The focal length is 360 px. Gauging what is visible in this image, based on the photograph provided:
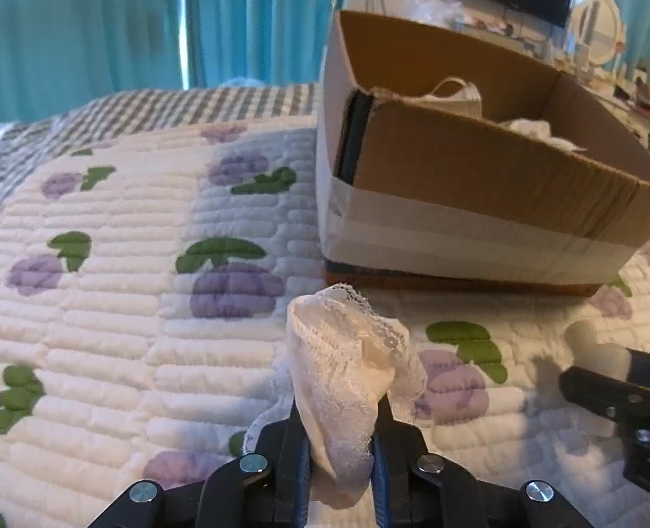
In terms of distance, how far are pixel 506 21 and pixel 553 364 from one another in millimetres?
2151

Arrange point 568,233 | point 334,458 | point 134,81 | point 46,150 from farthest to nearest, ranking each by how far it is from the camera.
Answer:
point 134,81
point 46,150
point 568,233
point 334,458

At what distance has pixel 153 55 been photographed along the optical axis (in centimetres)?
141.0

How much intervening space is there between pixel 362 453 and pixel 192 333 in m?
0.114

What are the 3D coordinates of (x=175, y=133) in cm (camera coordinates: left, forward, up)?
(14.4, 31.3, 13.0)

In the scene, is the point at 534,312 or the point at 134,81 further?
the point at 134,81

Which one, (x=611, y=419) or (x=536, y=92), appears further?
(x=536, y=92)

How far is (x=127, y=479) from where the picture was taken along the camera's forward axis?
110mm

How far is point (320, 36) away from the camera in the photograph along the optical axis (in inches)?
69.35

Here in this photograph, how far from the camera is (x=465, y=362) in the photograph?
0.549 ft

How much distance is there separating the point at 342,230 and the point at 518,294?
0.127m

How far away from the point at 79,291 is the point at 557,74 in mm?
416

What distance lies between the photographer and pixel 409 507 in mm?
62

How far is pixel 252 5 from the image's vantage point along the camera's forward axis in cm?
159.5

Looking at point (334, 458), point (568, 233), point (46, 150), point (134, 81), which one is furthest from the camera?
point (134, 81)

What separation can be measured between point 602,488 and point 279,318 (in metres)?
0.195

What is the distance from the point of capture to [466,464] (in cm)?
12.8

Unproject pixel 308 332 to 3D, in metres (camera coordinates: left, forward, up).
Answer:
(0.004, 0.087, -0.017)

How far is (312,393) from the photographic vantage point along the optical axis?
8.3cm

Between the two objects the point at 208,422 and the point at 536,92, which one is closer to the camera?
the point at 208,422

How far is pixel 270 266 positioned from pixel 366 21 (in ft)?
0.668

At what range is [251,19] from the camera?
5.424 feet

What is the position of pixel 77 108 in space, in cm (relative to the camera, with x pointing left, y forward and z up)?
(37.0, 41.0, 24.6)
